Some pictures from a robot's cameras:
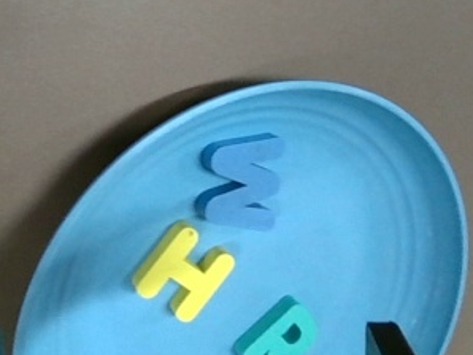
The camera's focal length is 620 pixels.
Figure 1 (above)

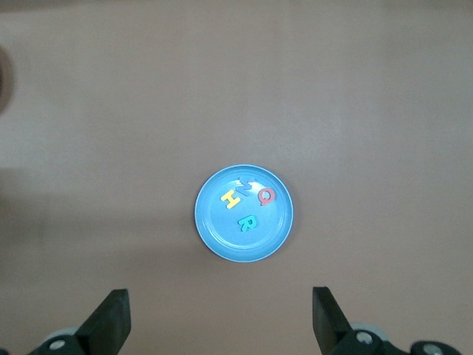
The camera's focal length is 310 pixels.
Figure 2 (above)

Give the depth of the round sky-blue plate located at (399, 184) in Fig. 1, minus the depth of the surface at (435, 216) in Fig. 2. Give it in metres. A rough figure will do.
-0.37 metres
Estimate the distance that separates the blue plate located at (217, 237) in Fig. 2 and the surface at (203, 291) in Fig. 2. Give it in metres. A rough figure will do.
0.12 metres
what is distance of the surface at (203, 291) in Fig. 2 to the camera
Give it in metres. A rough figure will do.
0.65 metres
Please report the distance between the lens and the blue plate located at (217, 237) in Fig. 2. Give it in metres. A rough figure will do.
0.64 metres
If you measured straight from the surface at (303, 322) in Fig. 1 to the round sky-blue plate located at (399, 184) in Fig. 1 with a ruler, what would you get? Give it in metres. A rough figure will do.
0.07 metres
